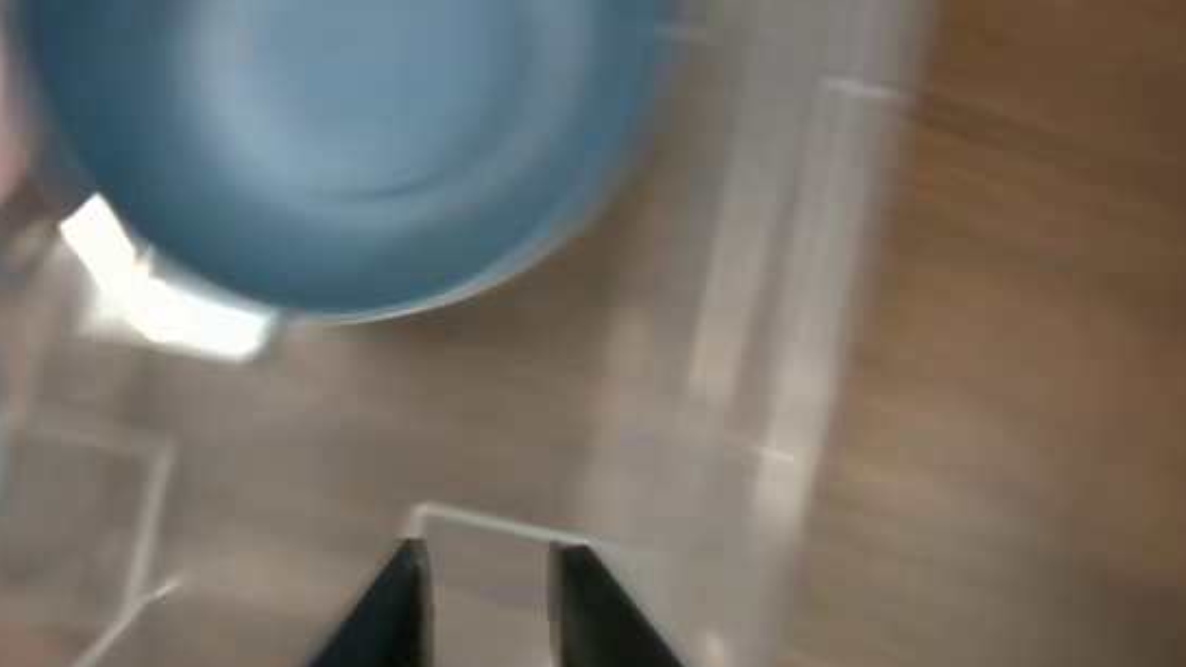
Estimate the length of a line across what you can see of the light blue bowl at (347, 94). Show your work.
Physical size: about 17.8 cm
Opposite edges: (59, 120), (644, 120)
Size in the image = 644 - 59 = 585 px
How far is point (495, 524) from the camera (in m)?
0.280
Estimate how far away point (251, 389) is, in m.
0.279
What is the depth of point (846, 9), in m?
0.283
